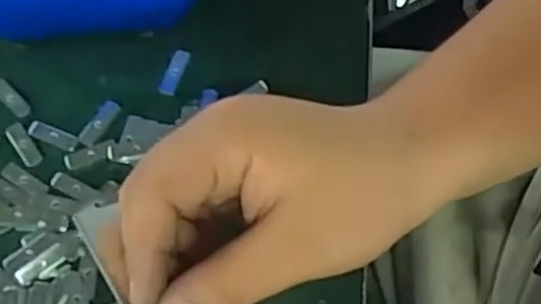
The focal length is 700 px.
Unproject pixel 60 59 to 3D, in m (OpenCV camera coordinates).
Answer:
(-0.105, -0.046, 0.371)

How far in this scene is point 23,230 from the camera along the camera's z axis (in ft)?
1.085

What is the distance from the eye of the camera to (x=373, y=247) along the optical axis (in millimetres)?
264

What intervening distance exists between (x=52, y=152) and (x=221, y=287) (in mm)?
145

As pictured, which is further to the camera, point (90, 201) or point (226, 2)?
point (226, 2)

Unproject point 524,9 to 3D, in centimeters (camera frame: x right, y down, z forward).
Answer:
(11.1, -6.2, 30.0)

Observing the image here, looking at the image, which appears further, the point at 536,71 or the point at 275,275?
the point at 536,71

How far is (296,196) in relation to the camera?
0.807ft

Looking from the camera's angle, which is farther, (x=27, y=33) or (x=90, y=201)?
(x=27, y=33)

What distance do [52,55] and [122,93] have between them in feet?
0.144

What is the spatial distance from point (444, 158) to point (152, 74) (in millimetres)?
159

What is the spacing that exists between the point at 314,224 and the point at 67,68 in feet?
0.589

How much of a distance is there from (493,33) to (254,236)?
143mm

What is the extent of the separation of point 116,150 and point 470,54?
171 millimetres

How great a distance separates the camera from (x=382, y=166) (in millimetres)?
261

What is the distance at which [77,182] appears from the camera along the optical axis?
1.116 ft

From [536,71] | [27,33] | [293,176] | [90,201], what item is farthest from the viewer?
[27,33]

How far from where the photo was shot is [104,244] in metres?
0.285

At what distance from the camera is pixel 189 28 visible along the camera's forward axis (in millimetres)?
367

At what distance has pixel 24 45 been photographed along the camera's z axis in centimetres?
37.5

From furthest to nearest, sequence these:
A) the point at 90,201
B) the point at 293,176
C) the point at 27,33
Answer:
1. the point at 27,33
2. the point at 90,201
3. the point at 293,176

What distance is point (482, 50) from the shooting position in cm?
30.3

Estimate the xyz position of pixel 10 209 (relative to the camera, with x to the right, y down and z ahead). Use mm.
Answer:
(-119, 27, 336)
